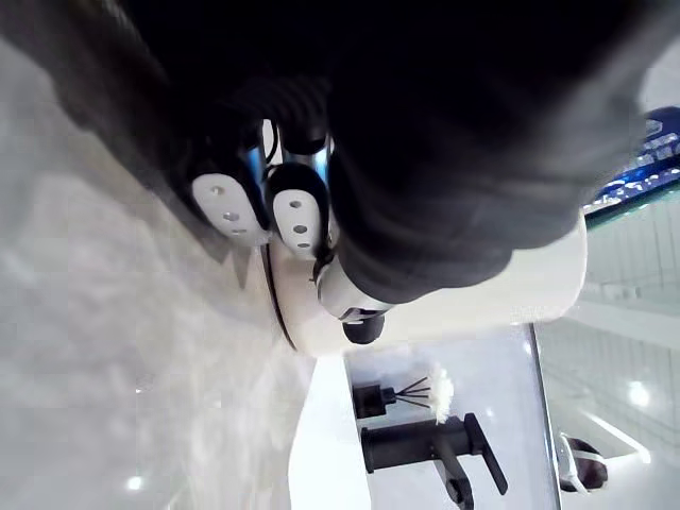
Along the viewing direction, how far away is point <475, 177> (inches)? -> It's about 2.0 inches away.
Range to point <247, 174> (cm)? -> 8.6 centimetres, roughly.
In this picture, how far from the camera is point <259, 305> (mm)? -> Its depth is about 136 millimetres.
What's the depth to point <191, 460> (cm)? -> Roughly 7.9 centimetres.
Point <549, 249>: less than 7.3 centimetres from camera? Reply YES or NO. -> NO
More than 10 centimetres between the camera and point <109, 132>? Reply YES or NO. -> NO
